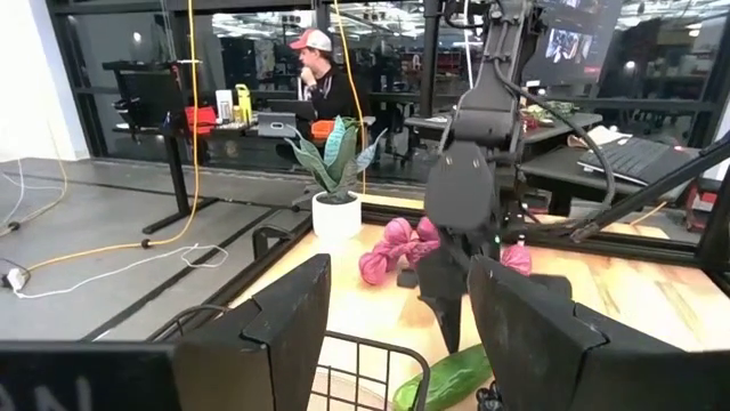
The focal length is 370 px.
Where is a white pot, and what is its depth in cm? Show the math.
Location: (335, 217)
Endpoints: (313, 216), (361, 216)
Apparent span = 361 - 313 = 48 px
Real span ≈ 10.6 cm
Distance = focal length · real span / apparent span = 370 · 10.6 / 48 = 81.7 cm
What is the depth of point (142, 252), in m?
2.71
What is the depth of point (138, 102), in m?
2.65
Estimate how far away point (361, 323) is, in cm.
53.9
